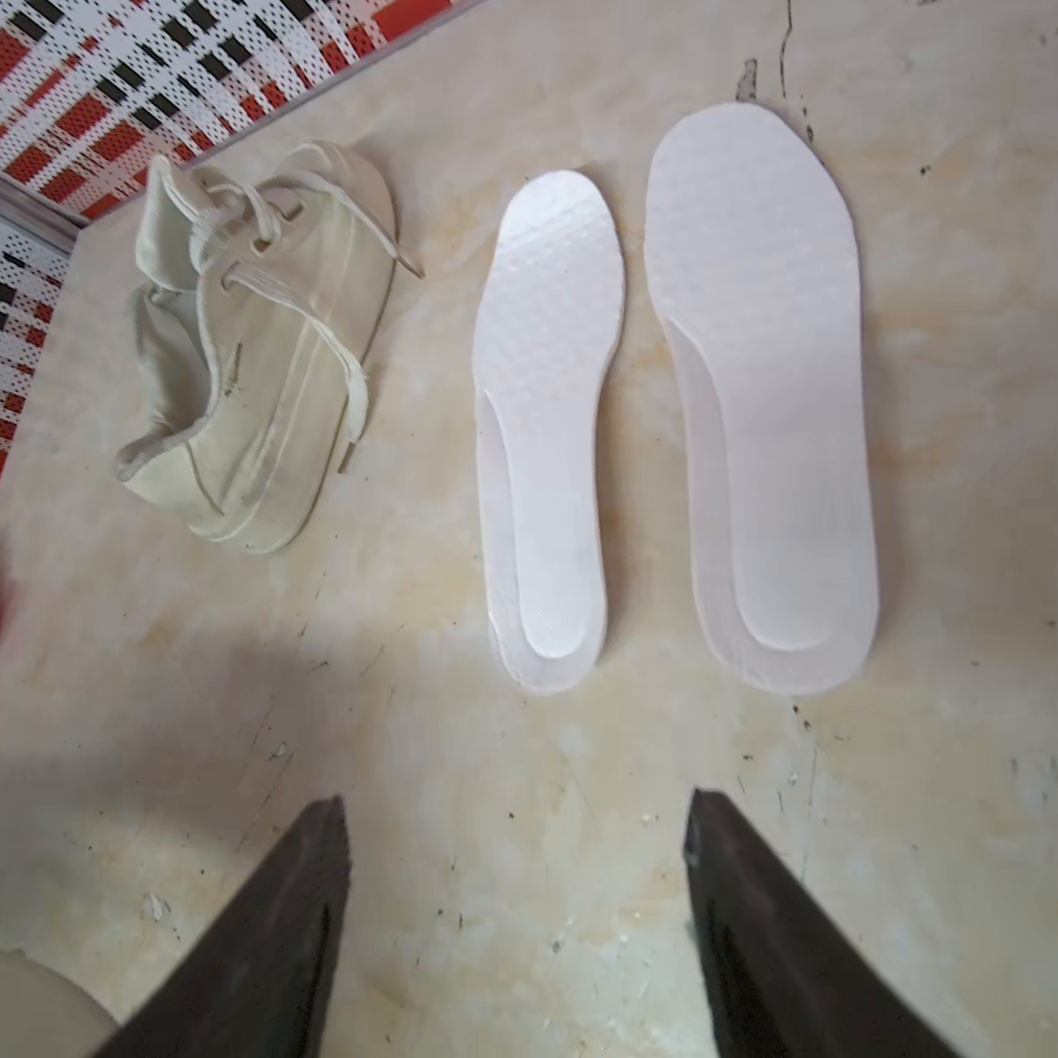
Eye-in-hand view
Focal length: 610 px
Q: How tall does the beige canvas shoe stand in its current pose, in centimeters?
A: ~11.7 centimetres
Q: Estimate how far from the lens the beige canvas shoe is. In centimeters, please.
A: ~32.1 centimetres
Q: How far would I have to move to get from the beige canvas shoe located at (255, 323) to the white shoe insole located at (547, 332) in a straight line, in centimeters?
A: ~15.3 centimetres
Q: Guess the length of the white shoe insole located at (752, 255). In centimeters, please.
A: ~23.8 centimetres
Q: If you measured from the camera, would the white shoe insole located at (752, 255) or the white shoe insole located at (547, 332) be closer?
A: the white shoe insole located at (752, 255)
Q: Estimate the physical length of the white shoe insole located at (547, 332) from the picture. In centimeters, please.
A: ~24.0 centimetres
